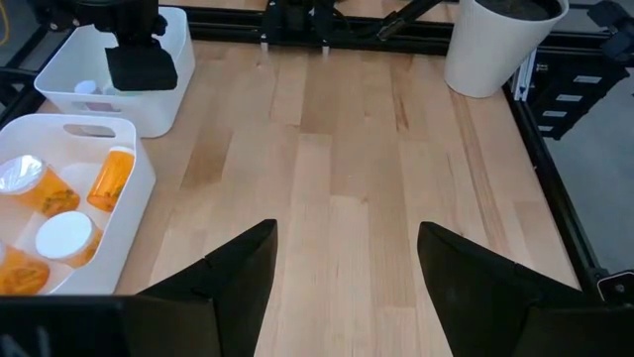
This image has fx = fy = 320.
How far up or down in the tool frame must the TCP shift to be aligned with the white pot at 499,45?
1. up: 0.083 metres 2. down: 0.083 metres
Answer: 1.
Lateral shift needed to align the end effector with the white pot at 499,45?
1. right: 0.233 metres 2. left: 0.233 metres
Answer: 1.
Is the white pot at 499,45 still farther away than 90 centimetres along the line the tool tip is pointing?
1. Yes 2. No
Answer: 2.
